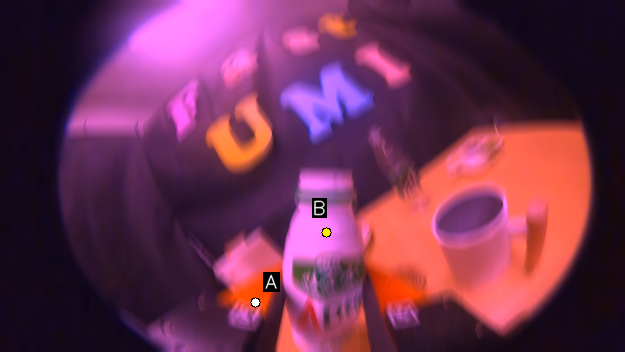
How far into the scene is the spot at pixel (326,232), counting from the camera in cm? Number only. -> 9.8
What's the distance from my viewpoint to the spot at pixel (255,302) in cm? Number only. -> 7.5
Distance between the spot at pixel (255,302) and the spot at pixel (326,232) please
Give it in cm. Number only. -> 6.4
